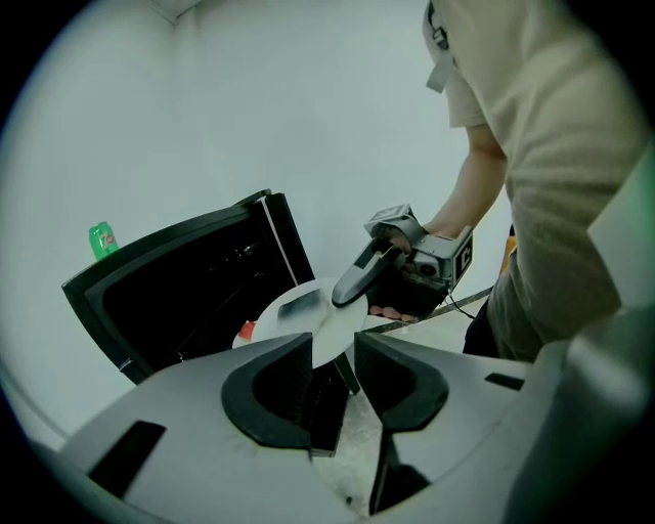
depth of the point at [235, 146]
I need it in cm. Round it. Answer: 53 centimetres.
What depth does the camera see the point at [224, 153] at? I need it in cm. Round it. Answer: That's 53 centimetres.
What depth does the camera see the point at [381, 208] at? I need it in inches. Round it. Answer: It's about 26 inches away.
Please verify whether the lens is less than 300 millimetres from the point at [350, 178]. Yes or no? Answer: no
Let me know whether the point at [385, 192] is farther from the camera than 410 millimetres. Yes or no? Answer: yes
